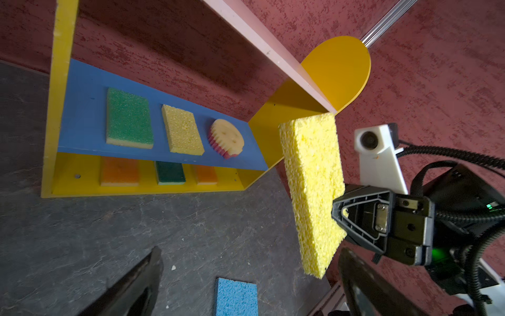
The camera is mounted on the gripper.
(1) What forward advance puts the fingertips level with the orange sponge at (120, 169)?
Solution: 28.3 cm.
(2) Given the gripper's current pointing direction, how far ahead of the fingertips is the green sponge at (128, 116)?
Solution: 26.3 cm.
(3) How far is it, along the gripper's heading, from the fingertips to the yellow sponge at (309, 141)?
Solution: 7.1 cm.
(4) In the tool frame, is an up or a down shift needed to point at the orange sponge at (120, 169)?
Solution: Down.
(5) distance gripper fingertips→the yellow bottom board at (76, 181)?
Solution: 42.4 cm.
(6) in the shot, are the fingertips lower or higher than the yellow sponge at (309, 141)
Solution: Lower.
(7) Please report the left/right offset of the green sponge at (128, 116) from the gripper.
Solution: Left: 21.9 cm.
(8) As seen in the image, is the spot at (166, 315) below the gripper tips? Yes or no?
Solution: Yes.
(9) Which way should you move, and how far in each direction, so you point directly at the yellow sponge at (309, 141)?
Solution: Right: 4.9 cm, up: 3.5 cm.
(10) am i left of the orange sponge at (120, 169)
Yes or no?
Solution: No.
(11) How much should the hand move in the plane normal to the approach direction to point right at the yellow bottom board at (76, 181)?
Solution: Left: 33.7 cm, down: 10.8 cm.
